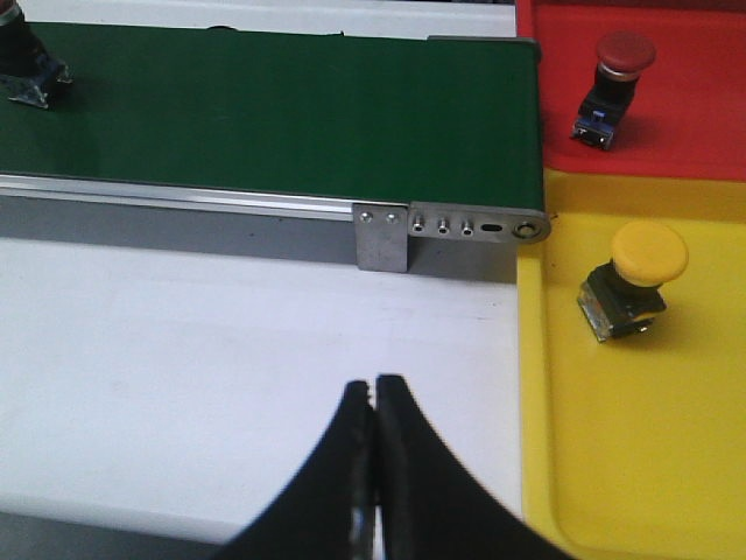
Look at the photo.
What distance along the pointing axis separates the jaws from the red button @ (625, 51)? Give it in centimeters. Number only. 31.0
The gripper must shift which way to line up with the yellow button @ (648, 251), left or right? right
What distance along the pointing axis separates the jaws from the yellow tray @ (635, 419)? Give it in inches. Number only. 7.0
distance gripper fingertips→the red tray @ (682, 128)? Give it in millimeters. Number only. 430
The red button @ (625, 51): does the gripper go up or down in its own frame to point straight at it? up
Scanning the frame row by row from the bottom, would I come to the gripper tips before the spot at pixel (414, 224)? yes
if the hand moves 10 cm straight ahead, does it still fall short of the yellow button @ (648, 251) yes
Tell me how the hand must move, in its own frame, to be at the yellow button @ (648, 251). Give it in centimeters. right by 13.9, down by 2.6 and forward by 18.3
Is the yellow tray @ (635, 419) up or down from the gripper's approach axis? down
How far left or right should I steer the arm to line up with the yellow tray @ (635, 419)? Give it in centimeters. right by 14.5
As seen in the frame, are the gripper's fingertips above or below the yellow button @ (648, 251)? below
